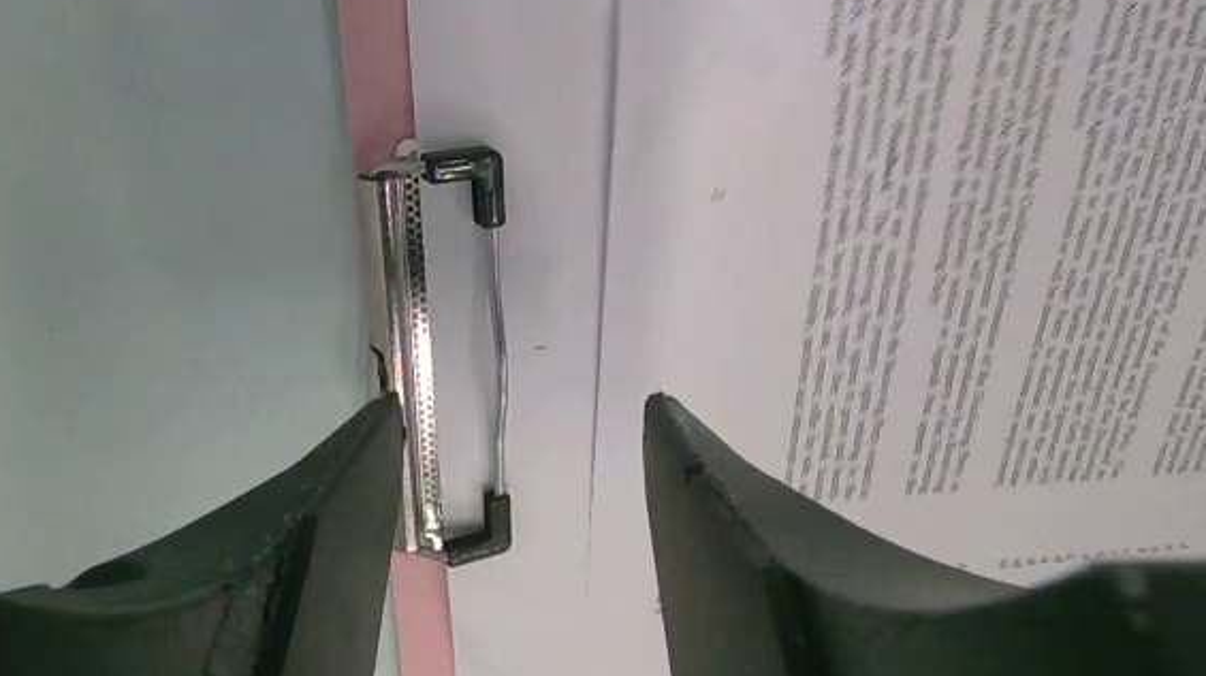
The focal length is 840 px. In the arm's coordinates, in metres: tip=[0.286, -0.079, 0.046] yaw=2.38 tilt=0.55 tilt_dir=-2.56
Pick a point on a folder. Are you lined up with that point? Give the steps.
Folder: at (363, 28)
Going straight down, the gripper lands at: (498, 334)
Gap right in the image ≈ -0.025 m
Gap up in the image ≈ 0.065 m
Image right, in the arm's axes = (cos(yaw), sin(yaw)) = (cos(2.38), sin(2.38)) = (-0.724, 0.690)
Image up, in the arm's axes = (-sin(yaw), cos(yaw)) = (-0.690, -0.724)
Move = gap right * image right + gap up * image up = -0.025 * (-0.724, 0.690) + 0.065 * (-0.690, -0.724) = (-0.027, -0.064) m
New position = tip + move = (0.286, -0.079) + (-0.027, -0.064) = (0.259, -0.143) m
Distance to move = sqrt((-0.027)^2 + (-0.064)^2) = 0.069 m
Lined up (within 0.02 m)? 0.069 >= 0.02, so no
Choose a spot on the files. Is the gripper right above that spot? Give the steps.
Files: at (696, 116)
Going straight down, the gripper lands at: (498, 334)
Gap right in the image ≈ 0.042 m
Gap up in the image ≈ 0.047 m
Image right, in the arm's axes = (cos(yaw), sin(yaw)) = (cos(2.38), sin(2.38)) = (-0.724, 0.690)
Image up, in the arm's axes = (-sin(yaw), cos(yaw)) = (-0.690, -0.724)
Move = gap right * image right + gap up * image up = 0.042 * (-0.724, 0.690) + 0.047 * (-0.690, -0.724) = (-0.063, -0.005) m
New position = tip + move = (0.286, -0.079) + (-0.063, -0.005) = (0.223, -0.084) m
Distance to move = sqrt((-0.063)^2 + (-0.005)^2) = 0.063 m
Lined up (within 0.02 m)? 0.063 >= 0.02, so no
